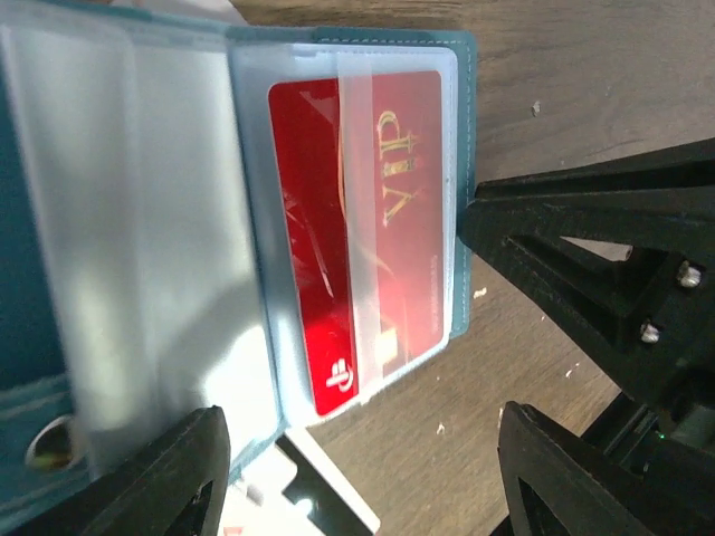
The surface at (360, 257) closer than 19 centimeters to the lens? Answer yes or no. Yes
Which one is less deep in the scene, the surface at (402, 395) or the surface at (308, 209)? surface at (308, 209)
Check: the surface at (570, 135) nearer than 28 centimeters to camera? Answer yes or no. Yes
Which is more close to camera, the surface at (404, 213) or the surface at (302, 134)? surface at (302, 134)
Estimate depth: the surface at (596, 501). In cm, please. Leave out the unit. 6.0
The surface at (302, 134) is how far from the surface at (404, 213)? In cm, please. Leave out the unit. 4.0
